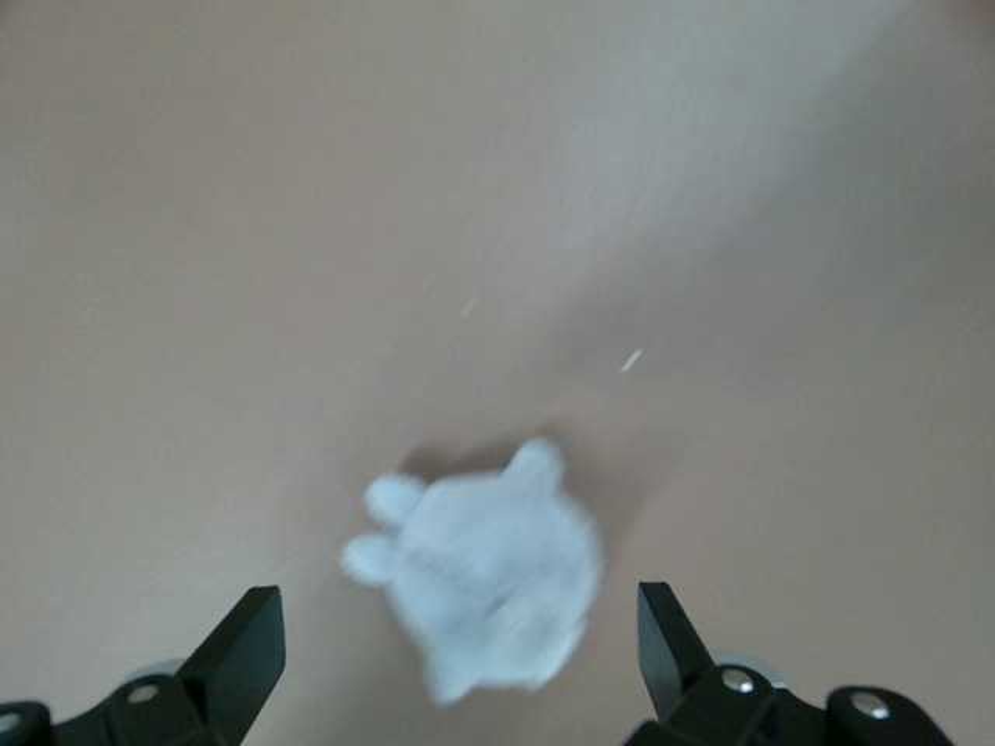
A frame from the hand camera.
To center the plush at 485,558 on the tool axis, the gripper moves 5 millimetres to the right and 44 millimetres down.
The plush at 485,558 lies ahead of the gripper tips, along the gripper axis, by 124 millimetres.
